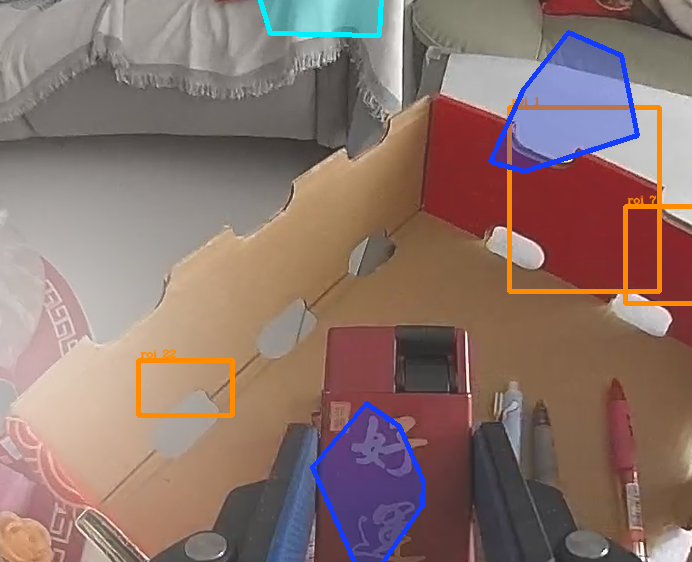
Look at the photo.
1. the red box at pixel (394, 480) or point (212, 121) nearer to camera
It's the red box at pixel (394, 480).
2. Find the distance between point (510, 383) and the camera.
That's 268 mm.
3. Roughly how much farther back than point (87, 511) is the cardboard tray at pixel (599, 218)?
140 mm behind.
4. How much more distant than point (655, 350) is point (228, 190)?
895 mm more distance.
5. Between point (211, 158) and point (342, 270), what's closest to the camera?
Point (342, 270), I think.
